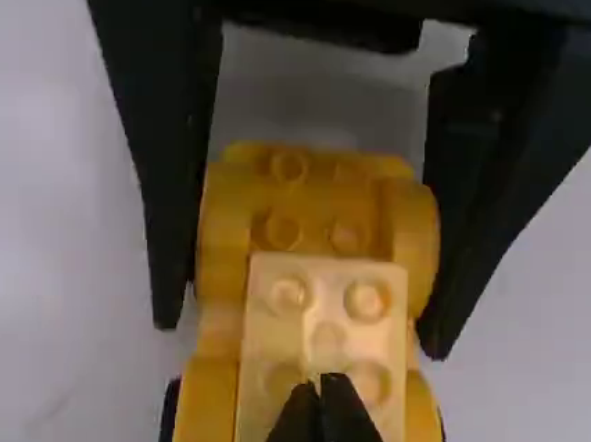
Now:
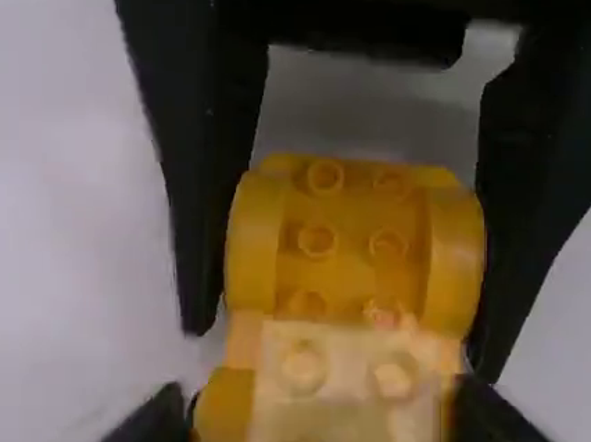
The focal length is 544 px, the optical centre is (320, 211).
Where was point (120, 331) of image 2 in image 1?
[86, 320]
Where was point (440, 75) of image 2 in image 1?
[384, 55]
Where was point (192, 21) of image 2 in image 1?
[174, 35]
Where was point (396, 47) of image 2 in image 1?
[353, 40]
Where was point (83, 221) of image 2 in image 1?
[36, 209]
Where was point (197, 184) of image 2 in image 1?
[177, 190]
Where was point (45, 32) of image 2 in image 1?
out of view
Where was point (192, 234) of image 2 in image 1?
[171, 236]
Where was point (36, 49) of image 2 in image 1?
out of view
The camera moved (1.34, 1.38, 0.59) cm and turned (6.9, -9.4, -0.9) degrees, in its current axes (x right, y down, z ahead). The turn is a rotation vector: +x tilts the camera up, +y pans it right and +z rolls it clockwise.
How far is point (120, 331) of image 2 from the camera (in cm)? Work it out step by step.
Match in image 1: (86, 320)
Lens distortion: small
With the camera's turn undone = (86, 320) rotated by (-6.9, 9.4, 0.9) degrees = (178, 379)
Shift in x = 178 - 120 = 58 px
Pixels from centre = 178 - 320 = -142 px
Depth = (focal length × move right - pixels from centre × move ahead) / shift = (544 × 1.34 - (-142) × 0.59) / 58 = (728.96 - (-83.78)) / 58 = 812.74 / 58 = 14.0 cm
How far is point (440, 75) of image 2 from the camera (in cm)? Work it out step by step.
Match in image 1: (384, 55)
Lens distortion: small
With the camera's turn undone = (384, 55) rotated by (-6.9, 9.4, 0.9) degrees = (476, 122)
Shift in y = 122 - 75 = 47 px
Pixels from centre = 122 - 211 = -89 px
Depth = (focal length × move down - pixels from centre × move ahead) / shift = (544 × 1.38 - (-89) × 0.59) / 47 = (750.72 - (-52.51)) / 47 = 803.23 / 47 = 17.1 cm
